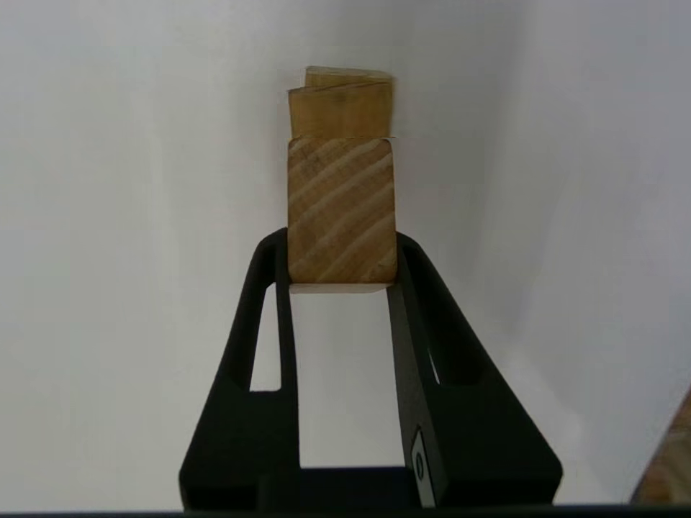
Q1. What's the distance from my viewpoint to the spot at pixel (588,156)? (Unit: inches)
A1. 7

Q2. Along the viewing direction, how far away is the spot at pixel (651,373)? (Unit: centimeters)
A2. 24

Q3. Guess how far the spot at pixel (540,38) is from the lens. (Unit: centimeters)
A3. 17

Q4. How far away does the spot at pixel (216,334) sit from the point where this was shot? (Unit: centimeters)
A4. 22

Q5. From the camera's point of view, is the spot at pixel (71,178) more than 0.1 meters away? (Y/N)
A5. Y.

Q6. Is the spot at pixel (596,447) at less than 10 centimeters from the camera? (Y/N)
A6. N.

